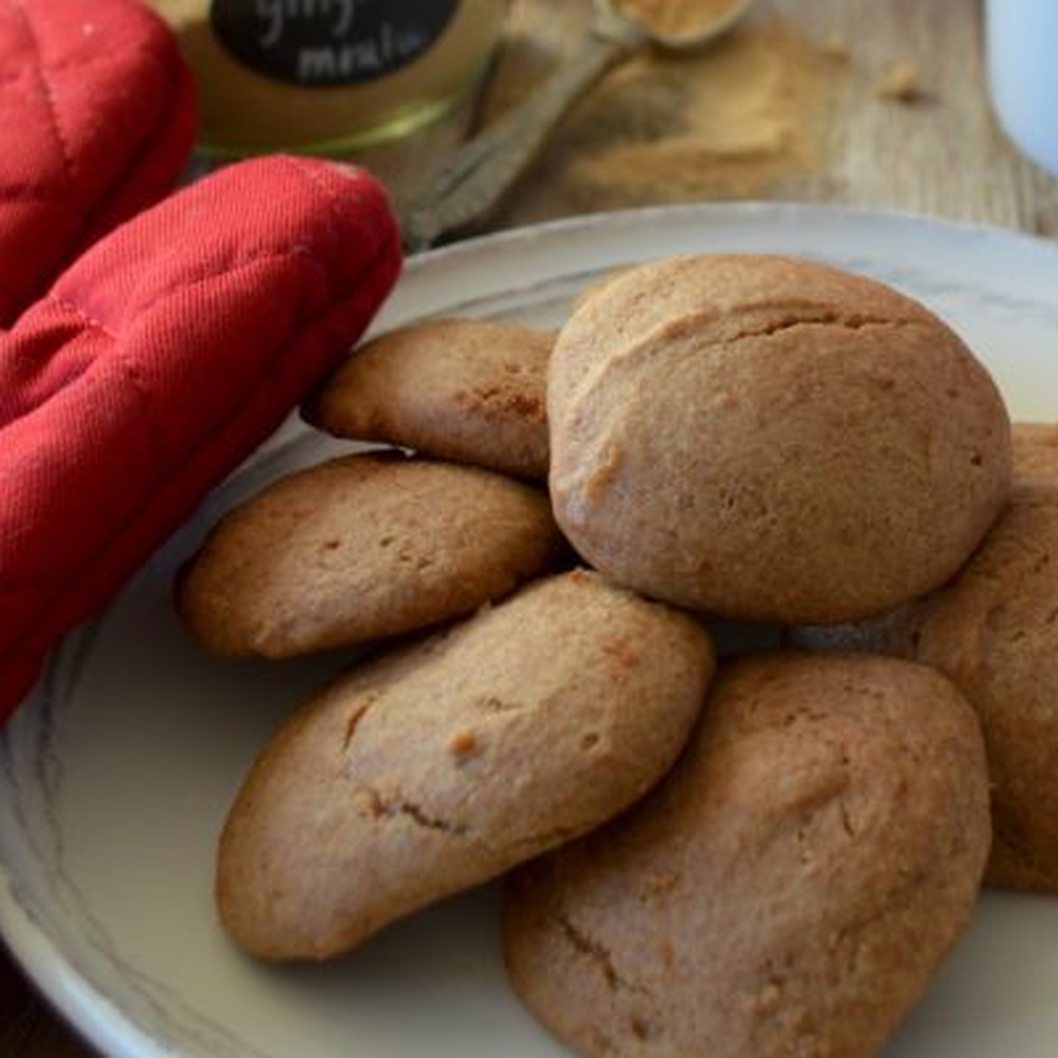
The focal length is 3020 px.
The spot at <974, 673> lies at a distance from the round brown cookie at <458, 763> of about 6.8 centimeters.
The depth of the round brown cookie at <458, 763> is 36.7 centimeters.
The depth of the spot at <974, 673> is 39.0 centimeters.
